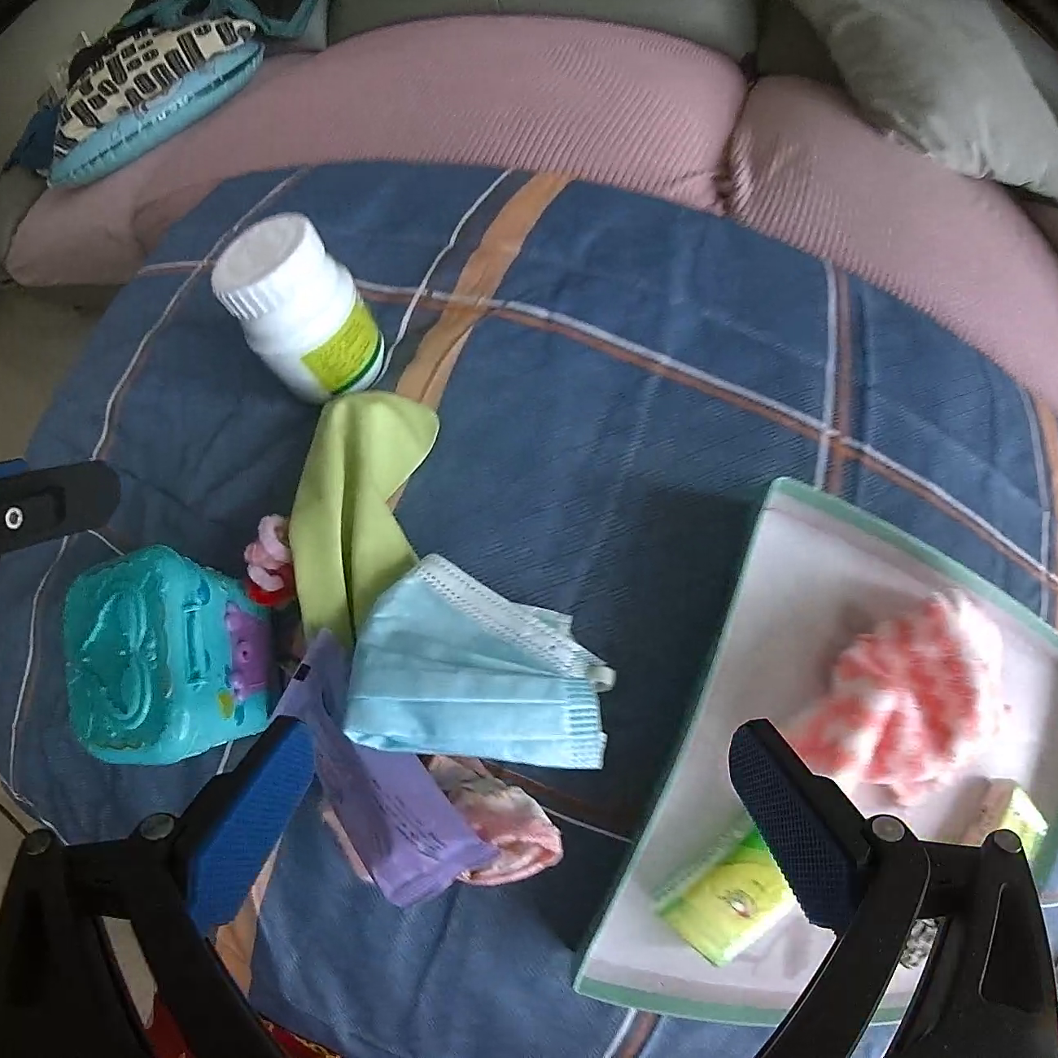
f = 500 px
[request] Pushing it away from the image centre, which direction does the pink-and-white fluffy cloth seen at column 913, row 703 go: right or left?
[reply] right
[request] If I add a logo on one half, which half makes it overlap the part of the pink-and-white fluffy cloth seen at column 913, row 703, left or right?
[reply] right
